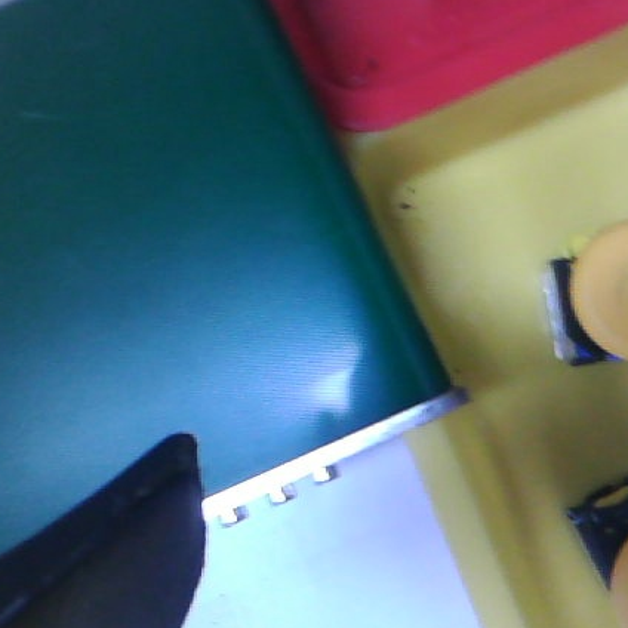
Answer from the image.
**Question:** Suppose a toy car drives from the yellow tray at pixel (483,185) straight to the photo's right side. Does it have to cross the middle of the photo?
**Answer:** no

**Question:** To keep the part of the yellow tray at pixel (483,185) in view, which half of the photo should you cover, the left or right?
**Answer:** left

